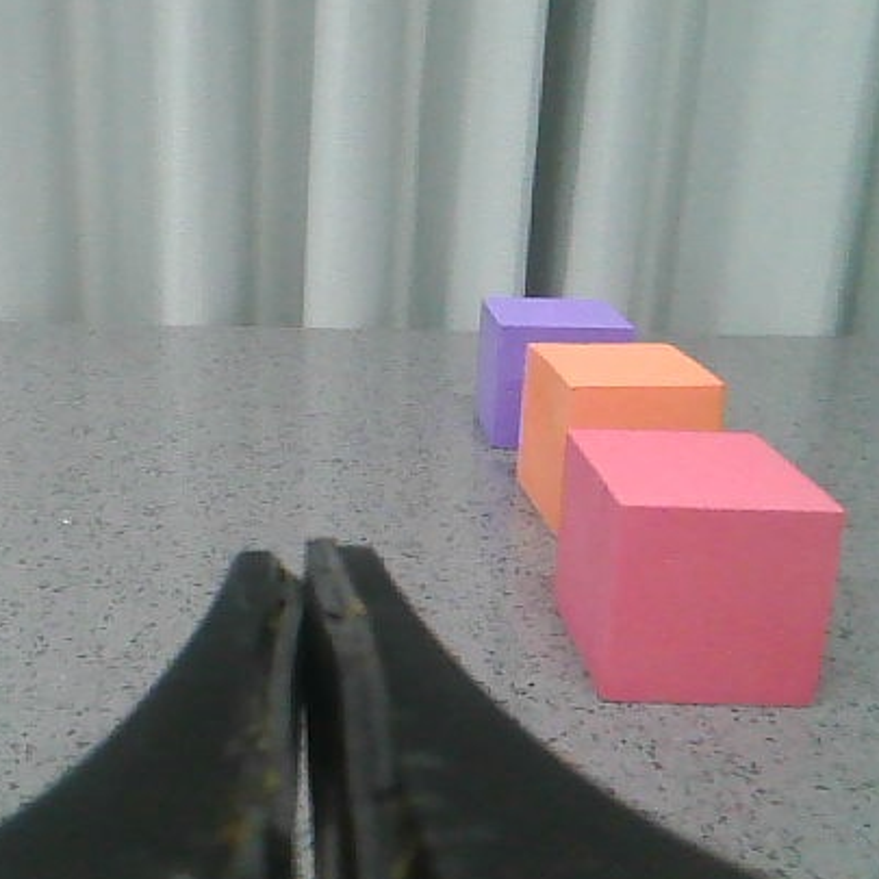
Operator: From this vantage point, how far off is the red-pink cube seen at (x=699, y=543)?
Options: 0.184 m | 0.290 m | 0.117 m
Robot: 0.290 m
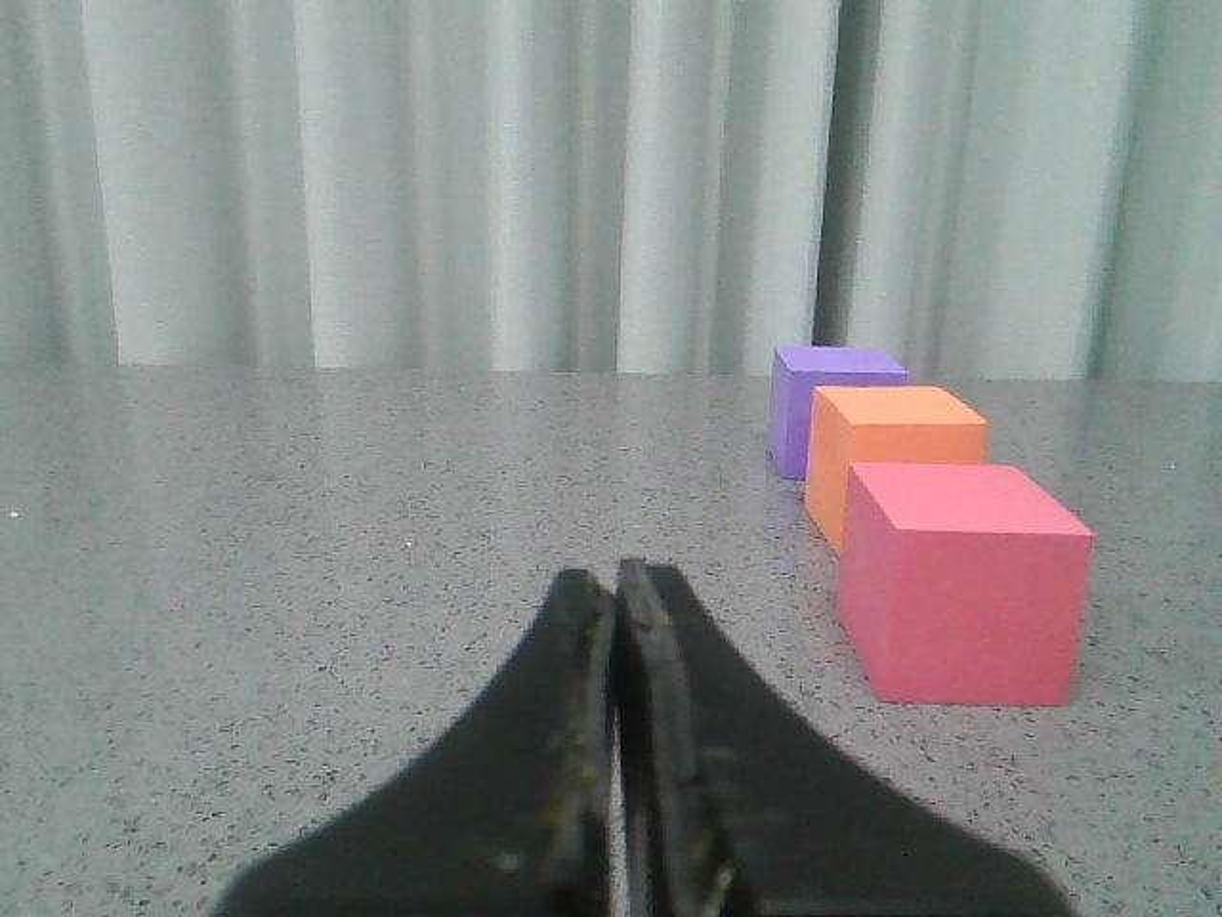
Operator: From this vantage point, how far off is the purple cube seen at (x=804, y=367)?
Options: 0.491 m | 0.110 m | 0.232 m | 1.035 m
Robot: 0.491 m
